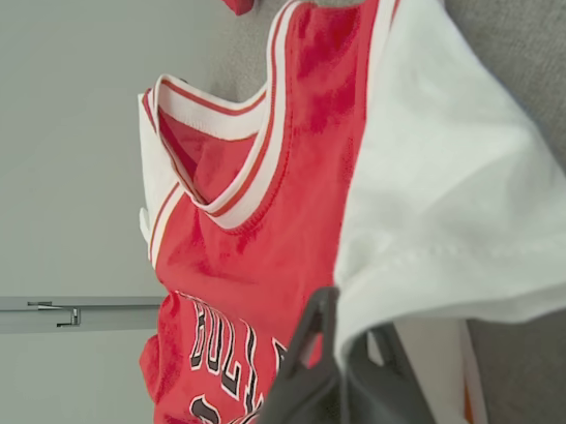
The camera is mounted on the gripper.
camera range to the surface at column 243, row 206:
23.2 cm
distance from camera to the surface at column 473, row 20:
14.2 cm
the surface at column 165, row 3 z distance from camera:
66.0 cm
the surface at column 295, row 85 or the surface at column 257, row 334 farther away:
the surface at column 257, row 334
nearer item, the surface at column 347, row 92 vs the surface at column 490, row 124:
the surface at column 490, row 124
